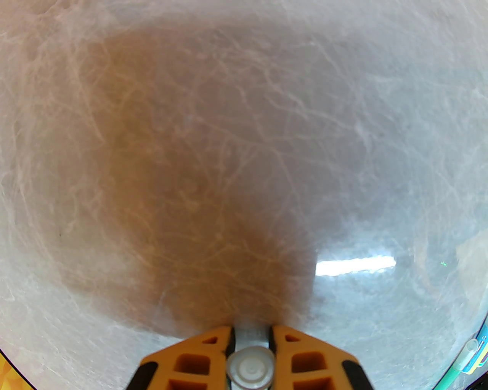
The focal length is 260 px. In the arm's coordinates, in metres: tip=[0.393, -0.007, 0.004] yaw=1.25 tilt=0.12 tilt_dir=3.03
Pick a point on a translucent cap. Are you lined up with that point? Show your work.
Translucent cap: at (249, 366)
Spot straight below the gripper: (229, 322)
Offset right in the picture: about 0.007 m
Offset up in the picture: about 0.008 m, after correcting for the viewing angle (in raw pixels, the point is below the landing spot)
Picture right, in the arm's axes = (cos(yaw), sin(yaw)) = (cos(1.25), sin(1.25)) = (0.315, 0.949)
Picture up, in the arm's axes = (-sin(yaw), cos(yaw)) = (-0.949, 0.315)
Move = offset right * picture right + offset up * picture up = 0.007 * (0.315, 0.949) + 0.008 * (-0.949, 0.315) = (-0.005, 0.009) m
Target = tip + move = (0.393, -0.007) + (-0.005, 0.009) = (0.388, 0.002) m
Length of the move = sqrt((-0.005)^2 + 0.009^2) = 0.010 m
Lined up (within 0.02 m)? 0.010 < 0.02, so yes
